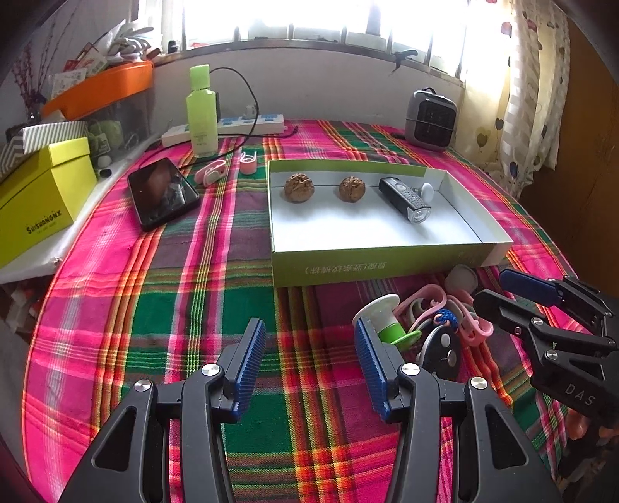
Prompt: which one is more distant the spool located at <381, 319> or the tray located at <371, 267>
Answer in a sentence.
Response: Between the tray located at <371, 267> and the spool located at <381, 319>, the one that lies farther from the camera is the tray.

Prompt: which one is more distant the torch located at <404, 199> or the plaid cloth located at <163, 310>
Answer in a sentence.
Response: Between the plaid cloth located at <163, 310> and the torch located at <404, 199>, the one that lies farther from the camera is the torch.

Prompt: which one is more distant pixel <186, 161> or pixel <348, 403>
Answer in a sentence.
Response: Between pixel <348, 403> and pixel <186, 161>, the one that lies farther from the camera is pixel <186, 161>.

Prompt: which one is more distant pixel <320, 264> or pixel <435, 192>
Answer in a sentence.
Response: Between pixel <435, 192> and pixel <320, 264>, the one that lies farther from the camera is pixel <435, 192>.

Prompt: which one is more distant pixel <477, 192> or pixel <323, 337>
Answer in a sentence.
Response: Between pixel <323, 337> and pixel <477, 192>, the one that lies farther from the camera is pixel <477, 192>.

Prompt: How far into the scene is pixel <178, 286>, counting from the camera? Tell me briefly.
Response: The camera depth at pixel <178, 286> is 166 mm.

